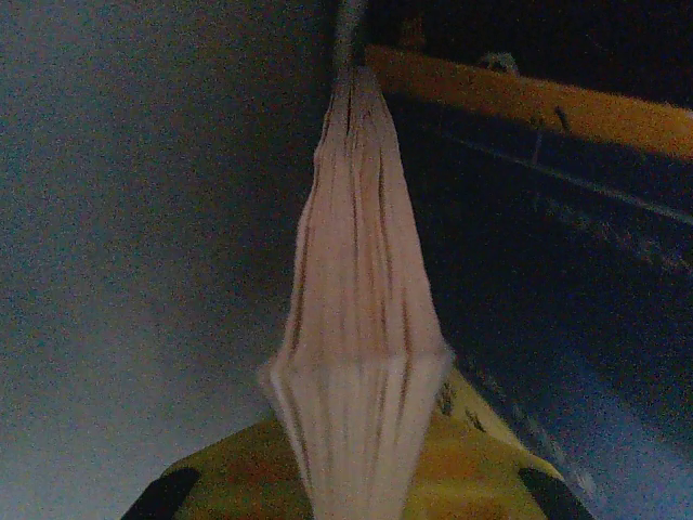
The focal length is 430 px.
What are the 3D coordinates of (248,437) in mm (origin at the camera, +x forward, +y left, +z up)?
(73, 17, -29)

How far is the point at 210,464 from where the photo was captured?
0.211ft

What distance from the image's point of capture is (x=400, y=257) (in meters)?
0.06

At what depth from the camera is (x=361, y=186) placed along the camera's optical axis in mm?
69

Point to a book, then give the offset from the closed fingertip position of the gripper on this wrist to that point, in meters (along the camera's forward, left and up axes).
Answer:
(357, 272), offset (-0.033, 0.000, 0.033)

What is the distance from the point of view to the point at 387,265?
0.06m

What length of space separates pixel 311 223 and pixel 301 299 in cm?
1.3

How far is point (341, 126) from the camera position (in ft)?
0.25

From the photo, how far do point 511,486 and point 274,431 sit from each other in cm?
3.8

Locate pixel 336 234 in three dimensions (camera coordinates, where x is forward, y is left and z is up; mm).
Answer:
(63, 1, 4)

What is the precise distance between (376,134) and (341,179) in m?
0.01

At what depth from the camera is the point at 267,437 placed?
0.07 meters

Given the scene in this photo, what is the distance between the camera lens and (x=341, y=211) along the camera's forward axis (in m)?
0.07

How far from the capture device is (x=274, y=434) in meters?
0.07
